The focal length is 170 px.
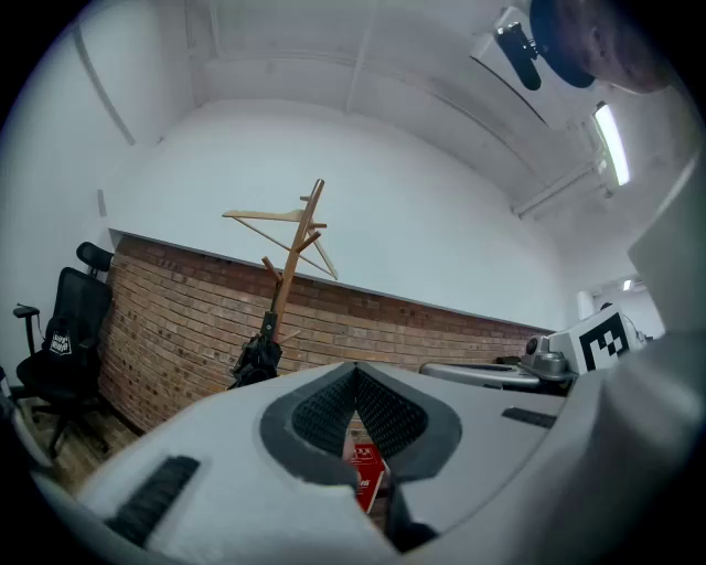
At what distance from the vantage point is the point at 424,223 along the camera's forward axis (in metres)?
1.025

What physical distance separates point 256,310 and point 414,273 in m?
0.892

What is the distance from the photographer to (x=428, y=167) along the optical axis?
4.008 ft

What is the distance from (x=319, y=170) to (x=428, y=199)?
80.0 centimetres

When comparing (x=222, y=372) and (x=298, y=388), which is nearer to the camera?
(x=298, y=388)

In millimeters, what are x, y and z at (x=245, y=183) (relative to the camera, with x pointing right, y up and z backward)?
(-659, 598, -823)

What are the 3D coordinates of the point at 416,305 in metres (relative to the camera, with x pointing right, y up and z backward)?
(0.402, -0.151, -1.023)

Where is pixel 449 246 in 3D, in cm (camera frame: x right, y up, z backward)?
(65.3, 24.0, -103.2)

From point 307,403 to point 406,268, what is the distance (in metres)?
0.912

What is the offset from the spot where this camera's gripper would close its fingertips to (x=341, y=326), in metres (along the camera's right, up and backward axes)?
(-0.075, -0.190, -0.781)

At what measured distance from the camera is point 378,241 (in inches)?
35.93

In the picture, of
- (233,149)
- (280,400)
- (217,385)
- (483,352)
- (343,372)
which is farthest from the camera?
(483,352)

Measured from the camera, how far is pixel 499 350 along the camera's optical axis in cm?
111.9

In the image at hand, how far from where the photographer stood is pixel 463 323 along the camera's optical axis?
1.080 m

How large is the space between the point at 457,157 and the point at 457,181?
0.516m

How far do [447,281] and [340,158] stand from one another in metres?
1.113

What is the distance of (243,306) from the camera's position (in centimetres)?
79.3

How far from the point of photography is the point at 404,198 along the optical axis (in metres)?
1.044

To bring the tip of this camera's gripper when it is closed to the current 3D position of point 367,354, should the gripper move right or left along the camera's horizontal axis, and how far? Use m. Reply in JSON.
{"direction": "right", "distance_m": 0.071}

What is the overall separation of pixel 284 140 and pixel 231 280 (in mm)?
1076

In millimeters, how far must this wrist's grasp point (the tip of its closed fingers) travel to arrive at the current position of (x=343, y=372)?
20

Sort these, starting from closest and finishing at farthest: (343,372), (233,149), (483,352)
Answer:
1. (343,372)
2. (233,149)
3. (483,352)

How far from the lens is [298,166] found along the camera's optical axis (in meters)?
0.932

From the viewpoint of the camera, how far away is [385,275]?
2.860 feet

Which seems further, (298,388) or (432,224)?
(432,224)

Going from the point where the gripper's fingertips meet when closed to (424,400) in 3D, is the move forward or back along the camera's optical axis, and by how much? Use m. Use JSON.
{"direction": "back", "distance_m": 0.051}
